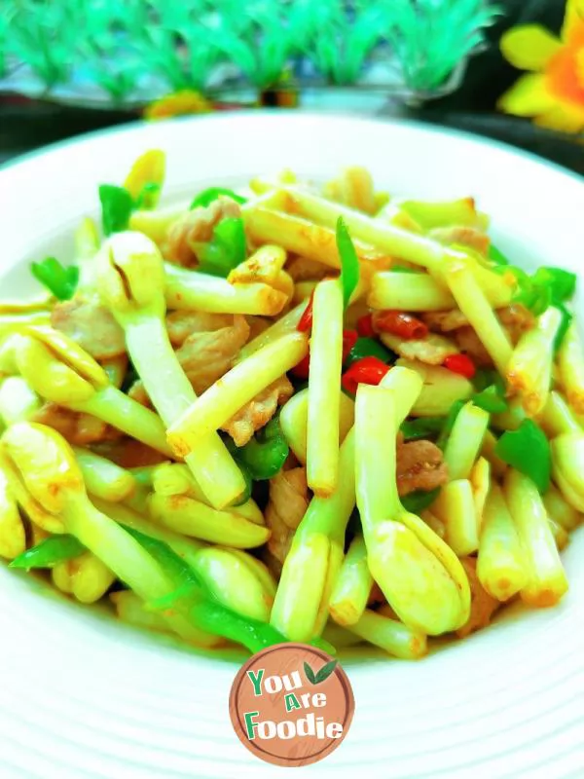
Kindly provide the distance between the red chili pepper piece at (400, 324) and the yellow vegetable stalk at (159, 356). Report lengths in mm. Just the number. 58
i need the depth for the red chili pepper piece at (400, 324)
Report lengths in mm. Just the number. 277
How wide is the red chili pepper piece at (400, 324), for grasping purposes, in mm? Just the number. 6
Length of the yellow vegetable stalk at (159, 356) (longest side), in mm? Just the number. 67
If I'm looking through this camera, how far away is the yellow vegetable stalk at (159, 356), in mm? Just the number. 264
